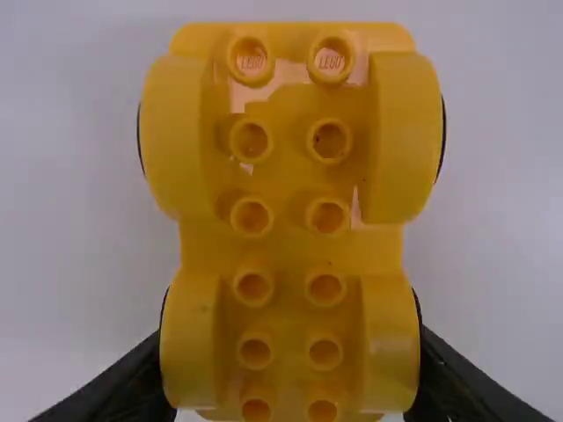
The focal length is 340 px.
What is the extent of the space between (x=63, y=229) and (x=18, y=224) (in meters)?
0.02

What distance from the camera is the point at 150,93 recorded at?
6.3cm

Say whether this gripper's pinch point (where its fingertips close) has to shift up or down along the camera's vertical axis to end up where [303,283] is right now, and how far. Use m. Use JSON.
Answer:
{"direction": "up", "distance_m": 0.019}

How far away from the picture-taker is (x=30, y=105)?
0.12 metres

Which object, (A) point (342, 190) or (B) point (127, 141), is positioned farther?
(B) point (127, 141)

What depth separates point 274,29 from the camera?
6.9 cm

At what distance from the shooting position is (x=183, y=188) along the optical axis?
0.217 feet

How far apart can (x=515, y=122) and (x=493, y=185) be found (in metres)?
0.02

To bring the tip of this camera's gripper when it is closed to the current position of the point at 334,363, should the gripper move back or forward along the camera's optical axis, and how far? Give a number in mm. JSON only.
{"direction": "back", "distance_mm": 19}

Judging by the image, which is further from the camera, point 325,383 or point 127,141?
point 127,141

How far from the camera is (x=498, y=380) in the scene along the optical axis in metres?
0.13

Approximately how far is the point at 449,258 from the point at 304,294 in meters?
0.07

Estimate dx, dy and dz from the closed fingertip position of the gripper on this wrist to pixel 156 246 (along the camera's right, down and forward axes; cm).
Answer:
(-4.8, -2.3, 2.9)

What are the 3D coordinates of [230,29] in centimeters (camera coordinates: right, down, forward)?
(-1.2, -3.7, 6.8)

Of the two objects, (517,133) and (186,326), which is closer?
(186,326)

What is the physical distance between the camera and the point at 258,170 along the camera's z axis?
2.88 inches

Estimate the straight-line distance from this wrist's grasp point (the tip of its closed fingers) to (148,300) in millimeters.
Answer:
63

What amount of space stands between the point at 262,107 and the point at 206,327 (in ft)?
0.15

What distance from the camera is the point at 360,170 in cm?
7.1

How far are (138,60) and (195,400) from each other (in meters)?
0.10

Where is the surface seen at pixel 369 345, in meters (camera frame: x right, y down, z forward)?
(0.016, 0.026, 0.068)

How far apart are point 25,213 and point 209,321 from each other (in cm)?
9.8

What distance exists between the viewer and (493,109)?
4.18 inches

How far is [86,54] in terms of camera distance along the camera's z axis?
0.11m

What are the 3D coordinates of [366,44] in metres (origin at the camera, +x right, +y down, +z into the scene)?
(0.016, -0.035, 0.070)
